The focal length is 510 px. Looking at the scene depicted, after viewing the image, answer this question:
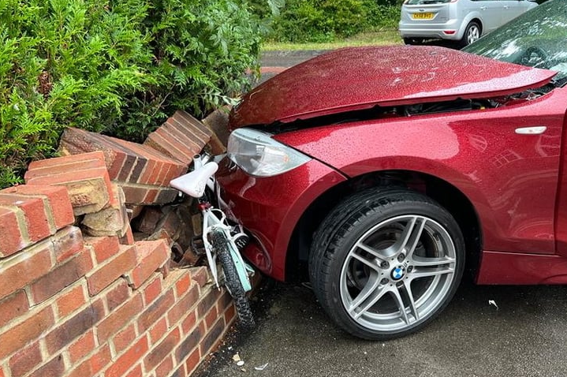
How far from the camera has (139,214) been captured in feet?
8.64

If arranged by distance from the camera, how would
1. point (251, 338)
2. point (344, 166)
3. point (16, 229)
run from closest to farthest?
point (16, 229) < point (344, 166) < point (251, 338)

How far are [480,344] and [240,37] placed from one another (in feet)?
7.55

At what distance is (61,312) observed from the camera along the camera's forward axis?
1701mm

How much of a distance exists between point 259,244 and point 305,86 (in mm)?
841

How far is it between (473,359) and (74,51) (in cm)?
229

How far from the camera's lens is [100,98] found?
94.2 inches

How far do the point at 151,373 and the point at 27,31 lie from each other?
1.53m

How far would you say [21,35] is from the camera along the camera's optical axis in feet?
7.03

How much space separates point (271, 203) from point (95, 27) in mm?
1231

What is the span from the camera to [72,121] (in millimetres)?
2309

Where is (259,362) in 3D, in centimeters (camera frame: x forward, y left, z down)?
(238, 11, 81)

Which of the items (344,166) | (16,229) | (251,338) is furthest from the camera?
(251,338)

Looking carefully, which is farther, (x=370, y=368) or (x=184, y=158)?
(x=184, y=158)

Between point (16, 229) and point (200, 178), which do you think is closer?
point (16, 229)

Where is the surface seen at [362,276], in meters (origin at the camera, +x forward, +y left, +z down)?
(2.51, -0.39, 0.43)

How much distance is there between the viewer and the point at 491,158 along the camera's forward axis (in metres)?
2.17

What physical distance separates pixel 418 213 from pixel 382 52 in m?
1.15

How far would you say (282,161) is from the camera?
7.28 feet

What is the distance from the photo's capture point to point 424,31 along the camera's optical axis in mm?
11885

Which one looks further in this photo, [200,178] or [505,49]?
[505,49]

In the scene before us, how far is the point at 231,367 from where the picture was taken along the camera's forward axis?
2.37 m

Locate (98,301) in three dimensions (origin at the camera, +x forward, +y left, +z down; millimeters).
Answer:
(1837, 666, 408)
